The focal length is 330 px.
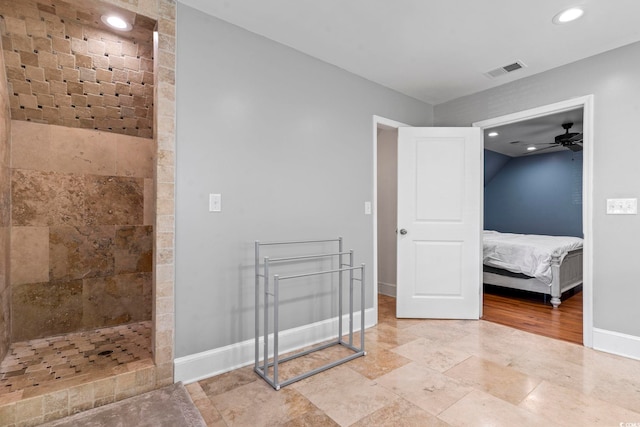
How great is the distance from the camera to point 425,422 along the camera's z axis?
1698mm

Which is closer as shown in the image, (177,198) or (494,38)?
(177,198)

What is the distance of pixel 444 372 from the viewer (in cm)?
223

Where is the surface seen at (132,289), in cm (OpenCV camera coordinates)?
(-163, 66, 289)

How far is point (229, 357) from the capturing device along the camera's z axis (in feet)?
7.45

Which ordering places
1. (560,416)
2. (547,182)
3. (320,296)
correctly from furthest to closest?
1. (547,182)
2. (320,296)
3. (560,416)

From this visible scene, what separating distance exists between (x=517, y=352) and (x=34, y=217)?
12.4ft

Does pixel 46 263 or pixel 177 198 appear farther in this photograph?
pixel 46 263

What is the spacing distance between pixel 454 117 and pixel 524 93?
720 millimetres

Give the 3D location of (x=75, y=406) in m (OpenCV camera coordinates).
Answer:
(-1.28, 1.01, 1.75)

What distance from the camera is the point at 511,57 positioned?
8.91 feet

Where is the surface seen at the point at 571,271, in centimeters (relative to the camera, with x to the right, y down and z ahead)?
(311, 72, 412)

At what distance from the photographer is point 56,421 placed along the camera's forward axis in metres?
1.68

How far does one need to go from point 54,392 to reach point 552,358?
317 cm

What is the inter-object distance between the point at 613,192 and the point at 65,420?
3.86 meters

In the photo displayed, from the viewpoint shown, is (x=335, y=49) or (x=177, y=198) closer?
(x=177, y=198)

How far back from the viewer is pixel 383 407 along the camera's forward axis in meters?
1.83

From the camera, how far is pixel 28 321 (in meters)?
2.42

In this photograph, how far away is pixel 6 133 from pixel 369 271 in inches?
115

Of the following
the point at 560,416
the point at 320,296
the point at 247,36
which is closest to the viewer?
the point at 560,416

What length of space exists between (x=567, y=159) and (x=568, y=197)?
70 centimetres

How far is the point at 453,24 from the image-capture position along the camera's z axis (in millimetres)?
2279

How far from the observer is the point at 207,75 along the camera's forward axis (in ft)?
7.18
